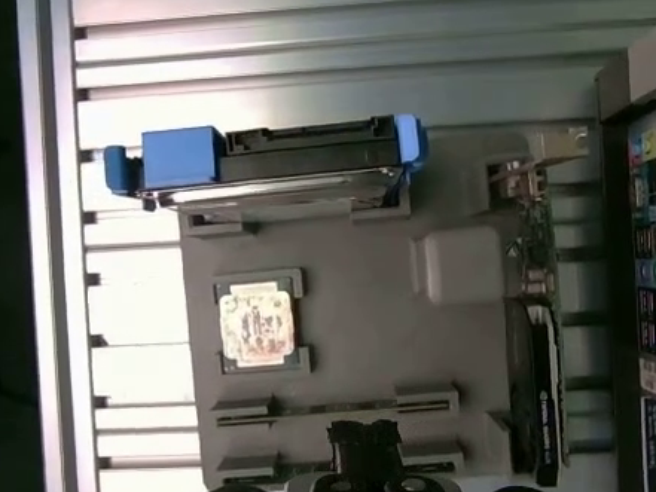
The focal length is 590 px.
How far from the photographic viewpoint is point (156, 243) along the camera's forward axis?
37.2 cm

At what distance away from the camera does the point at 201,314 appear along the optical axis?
363 mm

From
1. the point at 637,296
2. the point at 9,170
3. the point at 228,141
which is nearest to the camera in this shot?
the point at 228,141

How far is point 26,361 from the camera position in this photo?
3.896 ft

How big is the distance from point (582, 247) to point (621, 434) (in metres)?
0.114

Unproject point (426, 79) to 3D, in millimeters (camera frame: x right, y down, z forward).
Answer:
(61, -103, 366)

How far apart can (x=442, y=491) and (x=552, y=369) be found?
192 millimetres

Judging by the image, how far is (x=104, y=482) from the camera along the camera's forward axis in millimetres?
372

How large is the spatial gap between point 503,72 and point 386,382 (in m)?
0.204

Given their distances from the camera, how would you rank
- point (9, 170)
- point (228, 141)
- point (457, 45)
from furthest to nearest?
point (9, 170)
point (457, 45)
point (228, 141)

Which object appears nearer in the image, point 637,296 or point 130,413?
point 637,296

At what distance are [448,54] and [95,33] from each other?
226 mm

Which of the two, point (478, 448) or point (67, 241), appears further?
point (67, 241)

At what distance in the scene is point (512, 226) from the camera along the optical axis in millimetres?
328

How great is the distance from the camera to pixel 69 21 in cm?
37.7

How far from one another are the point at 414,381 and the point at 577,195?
5.97 inches

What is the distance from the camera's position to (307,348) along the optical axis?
0.347 m

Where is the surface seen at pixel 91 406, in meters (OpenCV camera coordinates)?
(-0.153, 0.104, 0.373)

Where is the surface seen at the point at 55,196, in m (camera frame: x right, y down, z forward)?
(-0.177, -0.032, 0.379)

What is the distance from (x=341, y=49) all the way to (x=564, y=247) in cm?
18.5

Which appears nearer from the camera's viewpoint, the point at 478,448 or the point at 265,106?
the point at 478,448

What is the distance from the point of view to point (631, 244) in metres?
0.338

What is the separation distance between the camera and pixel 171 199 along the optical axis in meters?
0.222
